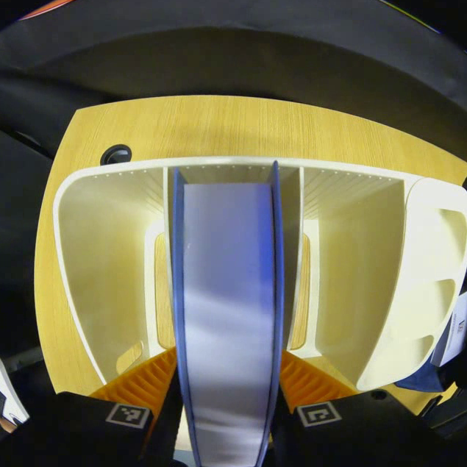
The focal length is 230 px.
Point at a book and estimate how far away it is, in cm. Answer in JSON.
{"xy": [229, 308], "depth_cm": 10.0}
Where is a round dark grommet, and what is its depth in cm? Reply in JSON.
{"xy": [115, 154], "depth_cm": 30.3}
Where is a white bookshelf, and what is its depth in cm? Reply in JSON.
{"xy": [97, 265], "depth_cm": 17.8}
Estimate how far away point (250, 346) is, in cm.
9.8
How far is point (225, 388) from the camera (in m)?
0.097
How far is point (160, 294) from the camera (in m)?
0.287
